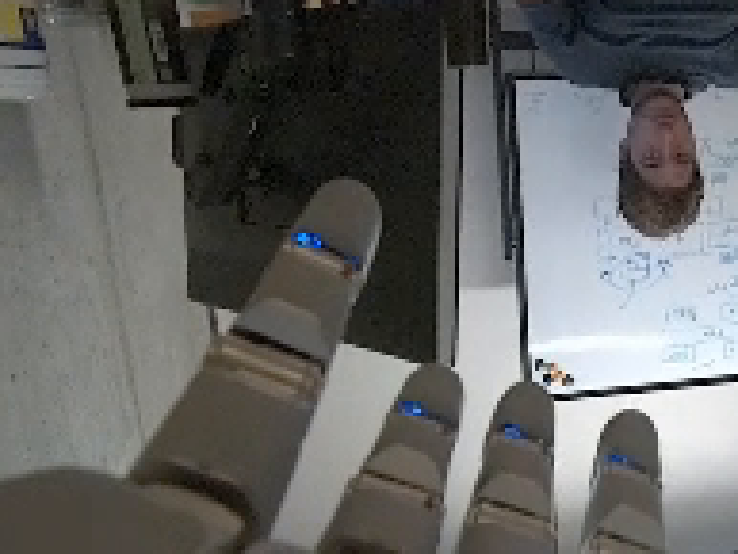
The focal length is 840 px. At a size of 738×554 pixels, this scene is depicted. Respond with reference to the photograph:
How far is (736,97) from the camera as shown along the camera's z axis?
2.057 metres

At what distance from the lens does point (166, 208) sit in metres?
2.288

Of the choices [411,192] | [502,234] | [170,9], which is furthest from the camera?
[502,234]

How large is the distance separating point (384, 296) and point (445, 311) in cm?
8.7

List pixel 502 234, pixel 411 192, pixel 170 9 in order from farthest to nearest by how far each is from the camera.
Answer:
pixel 502 234 → pixel 170 9 → pixel 411 192

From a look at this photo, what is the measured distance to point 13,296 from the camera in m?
1.300

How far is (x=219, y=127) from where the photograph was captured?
1058 millimetres

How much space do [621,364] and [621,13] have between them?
37.17 inches

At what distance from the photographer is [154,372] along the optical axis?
6.307ft

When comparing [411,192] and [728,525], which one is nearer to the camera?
[411,192]

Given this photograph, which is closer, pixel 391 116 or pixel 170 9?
pixel 391 116

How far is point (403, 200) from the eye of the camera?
99.9 cm

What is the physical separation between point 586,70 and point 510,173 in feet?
1.543

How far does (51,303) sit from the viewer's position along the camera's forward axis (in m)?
1.435

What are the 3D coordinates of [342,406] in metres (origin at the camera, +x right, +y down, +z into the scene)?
(-0.061, 0.343, 2.551)

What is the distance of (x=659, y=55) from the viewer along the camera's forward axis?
1.595 metres

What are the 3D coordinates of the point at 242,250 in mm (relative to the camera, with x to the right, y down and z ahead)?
(-149, -27, 1273)

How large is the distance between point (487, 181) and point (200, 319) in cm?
80.8

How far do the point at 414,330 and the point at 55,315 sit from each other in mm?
645

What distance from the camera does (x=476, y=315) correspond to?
248.2cm

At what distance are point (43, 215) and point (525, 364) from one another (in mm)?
1180

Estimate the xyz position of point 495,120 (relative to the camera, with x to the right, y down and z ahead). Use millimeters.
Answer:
(316, -358, 2175)
